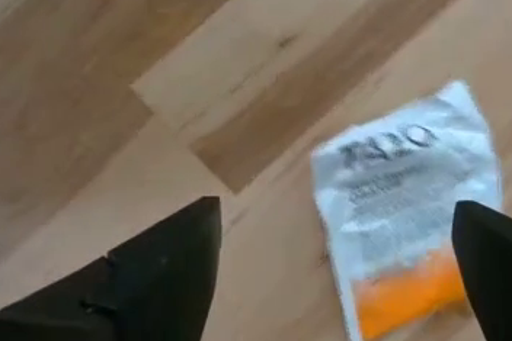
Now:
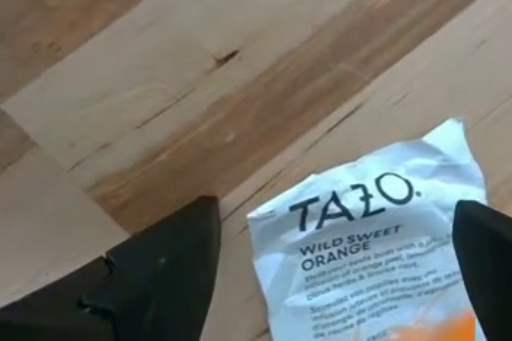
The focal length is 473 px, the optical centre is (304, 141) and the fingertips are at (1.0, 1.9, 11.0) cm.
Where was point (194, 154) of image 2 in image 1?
[266, 116]
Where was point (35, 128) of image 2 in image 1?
[153, 102]
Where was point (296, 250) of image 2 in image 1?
[345, 185]
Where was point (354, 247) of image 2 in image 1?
[388, 183]
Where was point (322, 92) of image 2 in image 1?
[358, 63]
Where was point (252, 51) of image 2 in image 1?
[304, 36]
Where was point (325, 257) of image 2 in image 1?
[367, 191]
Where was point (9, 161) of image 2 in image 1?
[137, 126]
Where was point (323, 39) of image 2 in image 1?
[355, 24]
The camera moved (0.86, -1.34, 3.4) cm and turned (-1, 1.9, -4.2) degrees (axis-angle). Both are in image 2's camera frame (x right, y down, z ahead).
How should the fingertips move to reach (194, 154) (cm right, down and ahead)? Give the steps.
In image 1: (266, 116)
Lens distortion: small
With the camera's turn undone = (266, 116) rotated by (1, -1.9, 4.2) degrees = (252, 104)
Parallax in x = 252 - 194 = 58 px
Pixels from centre = 252 - 304 = -52 px
Depth = (focal length * move right - pixels from centre * move ahead) / parallax = (473 * 0.86 - (-52) * 3.4) / 58 = (406.78 - (-176.8)) / 58 = 583.58 / 58 = 10.1 cm
Right of the camera = (x - centre x) * depth / focal length = (194 - 304) * 10.1 / 473 = -2.3 cm
Down from the camera = (y - centre y) * depth / focal length = (154 - 141) * 10.1 / 473 = 0.3 cm
Offset = (right, down, depth) - fingertips = (-2.3, 0.3, 10.1) - (1.0, 1.9, 11.0) = (-3.3, -1.6, -0.9) cm
Between the fingers? no
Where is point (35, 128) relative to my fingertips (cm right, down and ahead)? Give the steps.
In image 1: (153, 102)
Lens distortion: small
With the camera's turn undone = (153, 102) rotated by (1, -1.9, 4.2) degrees = (139, 82)
Parallax in x = 139 - 35 = 104 px
Pixels from centre = 139 - 304 = -165 px
Depth = (focal length * move right - pixels from centre * move ahead) / parallax = (473 * 0.86 - (-165) * 3.4) / 104 = (406.78 - (-561)) / 104 = 967.78 / 104 = 9.3 cm
Right of the camera = (x - centre x) * depth / focal length = (35 - 304) * 9.3 / 473 = -5.3 cm
Down from the camera = (y - centre y) * depth / focal length = (128 - 141) * 9.3 / 473 = -0.3 cm
Offset = (right, down, depth) - fingertips = (-5.3, -0.3, 9.3) - (1.0, 1.9, 11.0) = (-6.3, -2.2, -1.7) cm
Between the fingers? no
